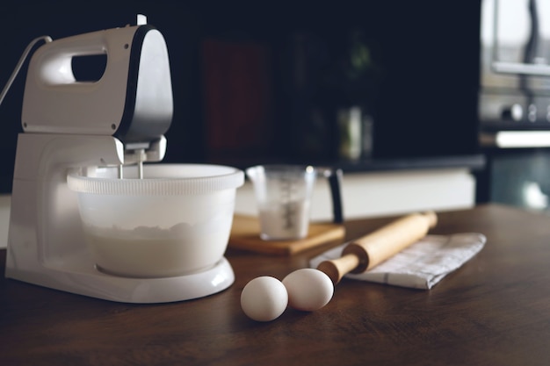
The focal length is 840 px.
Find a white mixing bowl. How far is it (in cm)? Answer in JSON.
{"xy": [156, 217], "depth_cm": 94.5}
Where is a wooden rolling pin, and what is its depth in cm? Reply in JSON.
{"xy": [379, 245], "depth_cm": 106.7}
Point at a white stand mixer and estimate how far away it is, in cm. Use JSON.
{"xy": [82, 144], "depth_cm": 100.2}
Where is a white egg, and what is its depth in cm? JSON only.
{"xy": [308, 289], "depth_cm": 91.4}
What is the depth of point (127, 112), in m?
0.963
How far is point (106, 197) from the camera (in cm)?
95.1
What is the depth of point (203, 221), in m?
0.968
